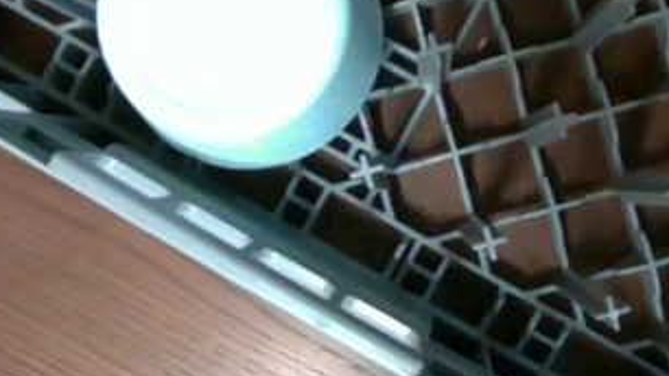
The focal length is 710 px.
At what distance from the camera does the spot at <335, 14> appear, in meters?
0.269
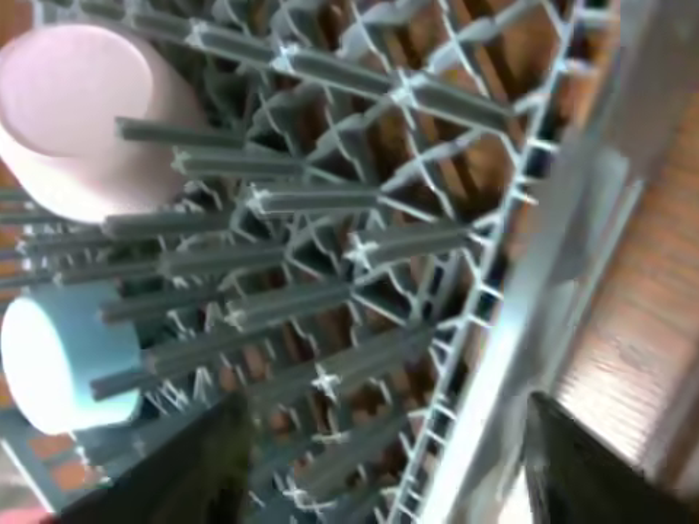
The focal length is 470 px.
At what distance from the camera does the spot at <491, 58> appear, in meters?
0.203
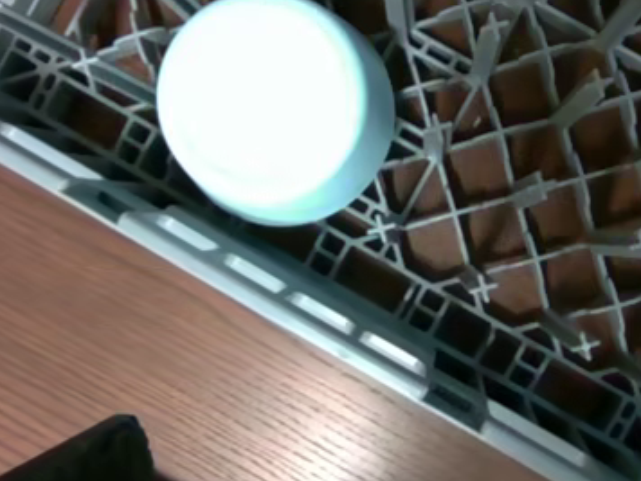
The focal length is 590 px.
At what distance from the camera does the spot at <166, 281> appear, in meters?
0.381
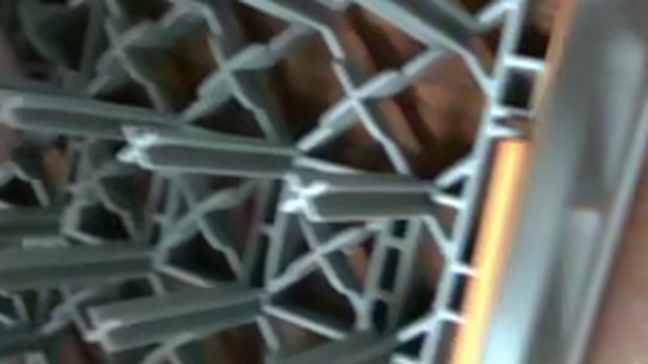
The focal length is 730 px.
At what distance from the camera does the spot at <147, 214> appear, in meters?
0.291
